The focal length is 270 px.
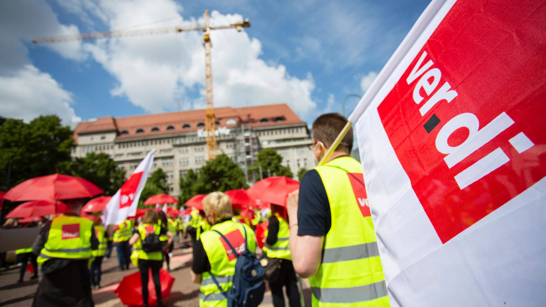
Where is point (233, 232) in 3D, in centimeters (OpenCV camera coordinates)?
(-42, 83, 287)

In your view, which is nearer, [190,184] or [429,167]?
[429,167]

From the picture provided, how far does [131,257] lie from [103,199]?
236 inches

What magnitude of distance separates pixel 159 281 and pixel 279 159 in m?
46.5

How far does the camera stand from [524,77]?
64 cm

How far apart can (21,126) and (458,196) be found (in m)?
38.7

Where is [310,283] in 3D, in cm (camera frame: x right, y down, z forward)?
(23, 80, 166)

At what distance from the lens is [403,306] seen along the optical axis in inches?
35.2

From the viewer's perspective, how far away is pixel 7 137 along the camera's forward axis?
1069 inches

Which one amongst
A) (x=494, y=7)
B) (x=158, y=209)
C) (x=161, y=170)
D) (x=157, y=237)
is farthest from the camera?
(x=161, y=170)

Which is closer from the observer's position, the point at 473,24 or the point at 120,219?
the point at 473,24

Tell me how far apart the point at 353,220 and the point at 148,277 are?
4.95 meters

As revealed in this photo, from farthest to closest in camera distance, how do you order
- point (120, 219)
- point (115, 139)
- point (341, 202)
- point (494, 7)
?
1. point (115, 139)
2. point (120, 219)
3. point (341, 202)
4. point (494, 7)

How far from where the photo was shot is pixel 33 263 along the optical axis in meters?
8.94

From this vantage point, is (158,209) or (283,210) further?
(158,209)

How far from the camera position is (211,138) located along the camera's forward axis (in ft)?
216

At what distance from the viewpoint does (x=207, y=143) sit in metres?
64.2

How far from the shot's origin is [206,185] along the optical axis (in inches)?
1499

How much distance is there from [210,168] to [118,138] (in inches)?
1579

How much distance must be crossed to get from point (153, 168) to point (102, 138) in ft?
52.2

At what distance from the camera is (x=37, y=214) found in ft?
22.4

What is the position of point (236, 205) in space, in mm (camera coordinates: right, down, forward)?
(-940, 1345, 7027)

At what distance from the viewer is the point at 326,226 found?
1555 millimetres
